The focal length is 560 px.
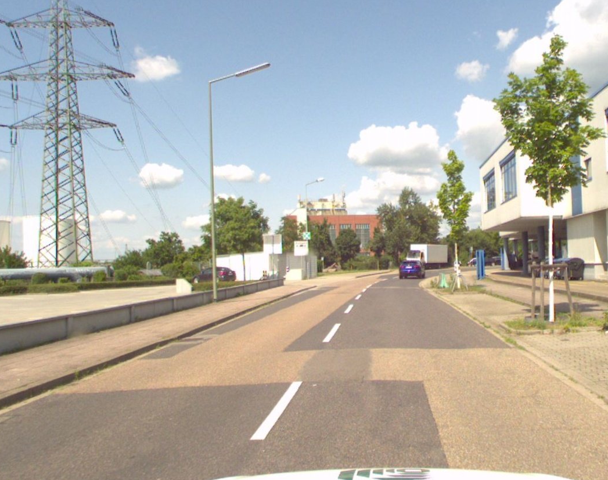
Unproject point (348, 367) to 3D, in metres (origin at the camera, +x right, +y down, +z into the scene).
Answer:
(0.65, 1.69, 7.51)

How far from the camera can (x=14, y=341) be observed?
35.8 ft

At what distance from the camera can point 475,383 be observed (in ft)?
20.8

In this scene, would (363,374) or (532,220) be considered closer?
(363,374)

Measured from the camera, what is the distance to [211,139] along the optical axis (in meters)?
22.3

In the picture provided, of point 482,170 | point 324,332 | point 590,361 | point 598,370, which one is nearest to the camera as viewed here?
point 598,370

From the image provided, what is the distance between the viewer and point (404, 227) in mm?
78698

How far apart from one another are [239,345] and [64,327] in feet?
14.2

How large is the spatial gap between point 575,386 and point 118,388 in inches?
217

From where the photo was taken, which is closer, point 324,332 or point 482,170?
point 324,332

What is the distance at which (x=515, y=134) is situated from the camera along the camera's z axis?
12.1m

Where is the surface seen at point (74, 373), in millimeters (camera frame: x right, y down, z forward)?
(-3290, 1946, 8737)

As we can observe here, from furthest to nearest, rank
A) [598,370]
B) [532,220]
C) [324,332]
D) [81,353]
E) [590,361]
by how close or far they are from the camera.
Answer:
[532,220] > [324,332] > [81,353] > [590,361] > [598,370]

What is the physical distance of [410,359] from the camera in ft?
26.5

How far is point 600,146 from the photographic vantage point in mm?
29873

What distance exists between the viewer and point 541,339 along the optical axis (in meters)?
9.81

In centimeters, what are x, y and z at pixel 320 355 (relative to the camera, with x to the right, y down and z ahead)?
(31, 180, 884)

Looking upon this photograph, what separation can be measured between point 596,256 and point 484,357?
28071mm

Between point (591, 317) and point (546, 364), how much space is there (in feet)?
15.8

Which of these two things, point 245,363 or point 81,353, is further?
point 81,353

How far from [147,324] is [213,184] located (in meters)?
8.99

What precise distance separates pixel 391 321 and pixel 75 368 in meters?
7.17

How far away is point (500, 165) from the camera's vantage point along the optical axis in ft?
146
